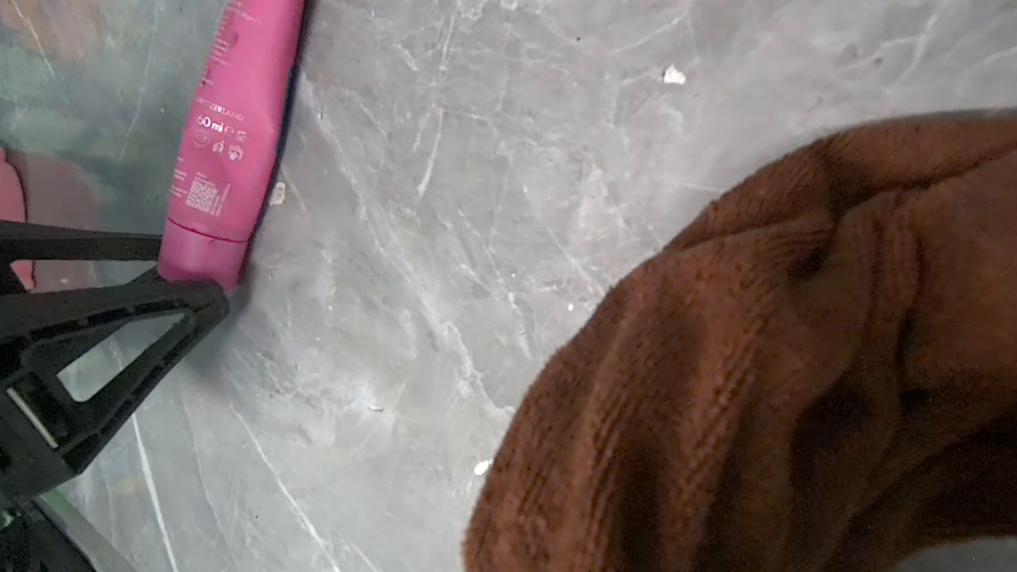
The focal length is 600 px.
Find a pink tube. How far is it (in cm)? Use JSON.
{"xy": [231, 141], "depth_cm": 23.8}
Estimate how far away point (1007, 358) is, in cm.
9.8
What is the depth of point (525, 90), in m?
0.175
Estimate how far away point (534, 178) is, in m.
0.172
